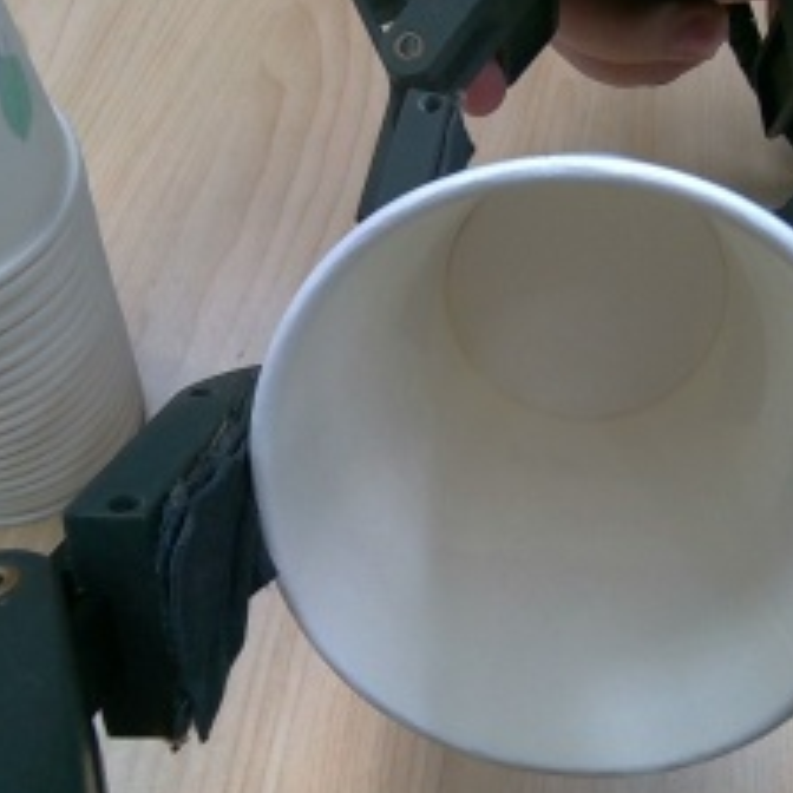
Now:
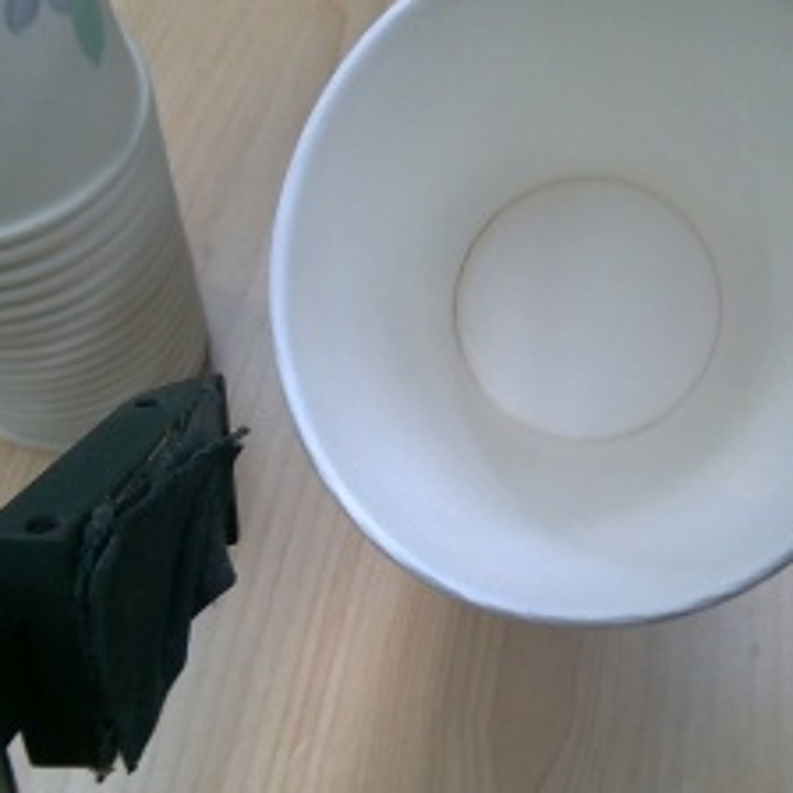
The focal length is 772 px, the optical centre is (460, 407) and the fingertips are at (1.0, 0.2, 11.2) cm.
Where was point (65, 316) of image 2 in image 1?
out of view
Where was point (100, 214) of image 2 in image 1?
[28, 284]
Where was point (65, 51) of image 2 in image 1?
out of view
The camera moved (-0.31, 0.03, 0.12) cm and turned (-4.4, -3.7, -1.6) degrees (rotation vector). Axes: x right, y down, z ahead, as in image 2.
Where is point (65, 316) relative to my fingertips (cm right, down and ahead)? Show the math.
In image 1: out of view, so can't triangulate
Depth by eye ≈ 16.6 cm
Right of the camera = (x - centre x) · depth / focal length = (65 - 460) · 16.6 / 772 = -8.5 cm
Down from the camera = (y - centre y) · depth / focal length = (316 - 407) · 16.6 / 772 = -2.0 cm
Offset = (right, down, depth) - fingertips = (-8.5, -2.0, 16.6) - (1.0, 0.2, 11.2) = (-9.5, -2.2, 5.4) cm
Between the fingers? no
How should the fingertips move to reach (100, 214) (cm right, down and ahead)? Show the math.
In image 1: (28, 284)
Lens distortion: small, but the point shifts too little to triangulate reliably
Depth by eye ≈ 15.1 cm
Right of the camera = (x - centre x) · depth / focal length = (100 - 460) · 15.1 / 772 = -7.0 cm
Down from the camera = (y - centre y) · depth / focal length = (214 - 407) · 15.1 / 772 = -3.8 cm
Offset = (right, down, depth) - fingertips = (-7.0, -3.8, 15.1) - (1.0, 0.2, 11.2) = (-8.0, -4.0, 3.9) cm
Between the fingers? no
